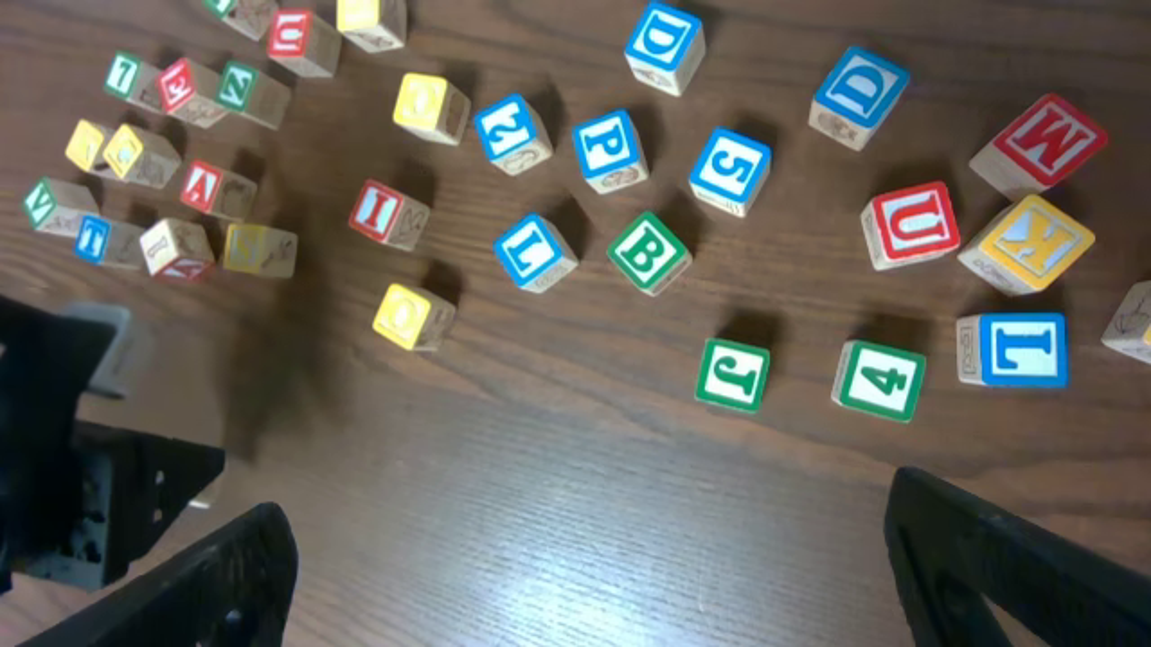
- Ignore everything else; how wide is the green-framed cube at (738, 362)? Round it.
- 3cm
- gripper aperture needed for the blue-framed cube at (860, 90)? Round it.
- 3cm
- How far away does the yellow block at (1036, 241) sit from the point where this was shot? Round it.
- 24cm
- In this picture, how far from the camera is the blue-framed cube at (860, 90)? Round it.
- 26cm
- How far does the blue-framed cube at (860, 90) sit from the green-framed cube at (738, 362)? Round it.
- 14cm
